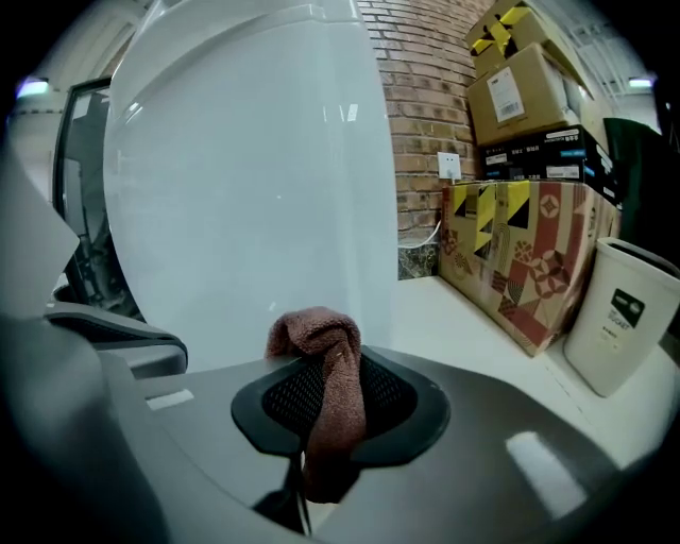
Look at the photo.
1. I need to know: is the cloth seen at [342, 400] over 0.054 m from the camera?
Yes.
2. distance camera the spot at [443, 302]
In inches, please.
Somewhere near 15.7 in.
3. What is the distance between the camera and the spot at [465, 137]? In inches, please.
About 14.9 in from the camera.
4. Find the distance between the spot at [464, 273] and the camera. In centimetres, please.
38.8 cm.
